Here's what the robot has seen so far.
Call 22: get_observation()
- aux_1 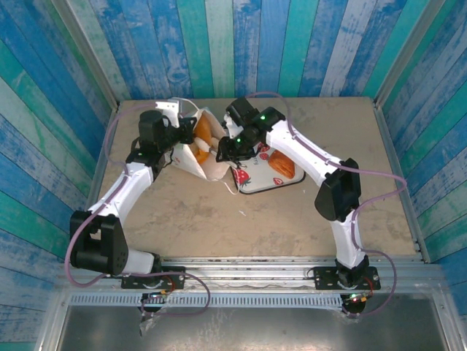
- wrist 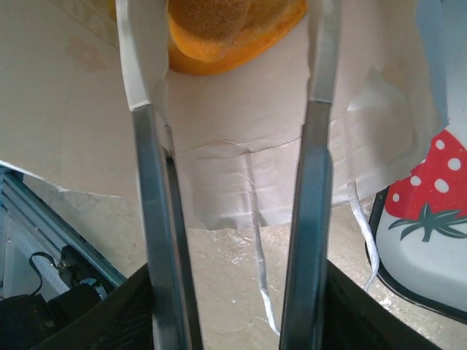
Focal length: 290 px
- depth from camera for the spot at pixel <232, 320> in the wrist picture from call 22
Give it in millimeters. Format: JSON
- {"answer_mm": 319}
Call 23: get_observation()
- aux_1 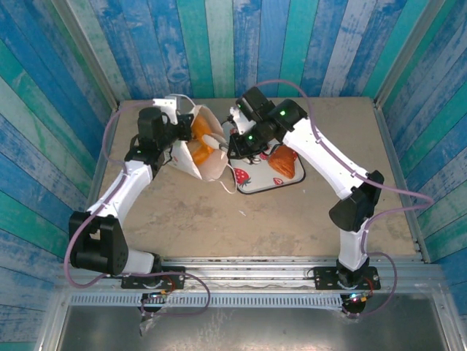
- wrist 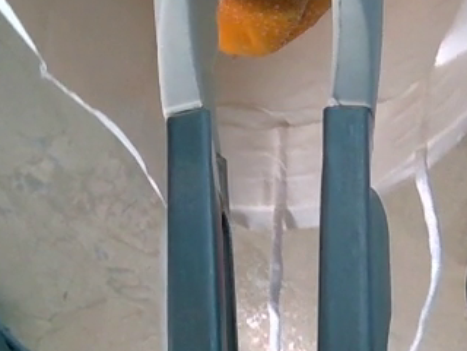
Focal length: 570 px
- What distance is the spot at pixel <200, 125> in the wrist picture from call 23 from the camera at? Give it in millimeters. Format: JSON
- {"answer_mm": 93}
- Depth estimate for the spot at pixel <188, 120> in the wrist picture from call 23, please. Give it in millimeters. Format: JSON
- {"answer_mm": 93}
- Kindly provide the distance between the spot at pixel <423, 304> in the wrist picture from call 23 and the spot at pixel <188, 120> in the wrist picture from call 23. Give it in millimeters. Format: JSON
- {"answer_mm": 255}
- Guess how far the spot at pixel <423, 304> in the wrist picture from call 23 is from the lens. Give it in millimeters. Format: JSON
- {"answer_mm": 307}
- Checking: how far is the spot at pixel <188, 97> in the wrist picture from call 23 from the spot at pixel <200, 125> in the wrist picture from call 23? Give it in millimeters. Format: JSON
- {"answer_mm": 5}
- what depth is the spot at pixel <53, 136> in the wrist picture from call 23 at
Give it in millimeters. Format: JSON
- {"answer_mm": 440}
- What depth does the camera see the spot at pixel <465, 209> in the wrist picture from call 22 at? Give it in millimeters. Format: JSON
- {"answer_mm": 193}
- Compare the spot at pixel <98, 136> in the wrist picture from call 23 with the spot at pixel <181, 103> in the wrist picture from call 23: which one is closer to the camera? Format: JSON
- {"answer": "spot at pixel <181, 103> in the wrist picture from call 23"}
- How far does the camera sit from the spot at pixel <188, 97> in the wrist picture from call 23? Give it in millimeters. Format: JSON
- {"answer_mm": 94}
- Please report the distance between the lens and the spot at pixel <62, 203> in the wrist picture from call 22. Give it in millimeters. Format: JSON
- {"answer_mm": 458}
